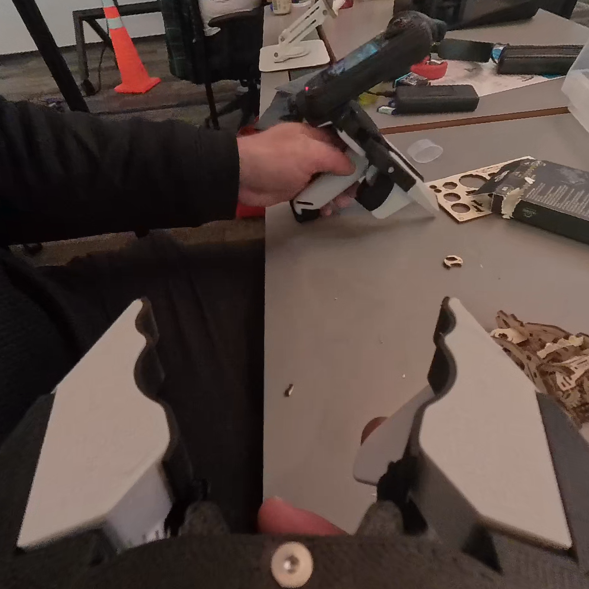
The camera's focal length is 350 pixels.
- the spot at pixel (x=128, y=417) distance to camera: 7.5 cm.
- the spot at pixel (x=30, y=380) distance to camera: 24.4 cm.
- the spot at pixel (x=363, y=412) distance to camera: 25.6 cm.
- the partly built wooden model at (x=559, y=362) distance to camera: 21.3 cm.
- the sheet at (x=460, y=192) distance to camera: 44.2 cm.
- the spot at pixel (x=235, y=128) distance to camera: 230.7 cm.
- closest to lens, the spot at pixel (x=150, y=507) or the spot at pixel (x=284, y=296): The spot at pixel (x=150, y=507).
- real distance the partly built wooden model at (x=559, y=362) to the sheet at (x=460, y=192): 28.6 cm.
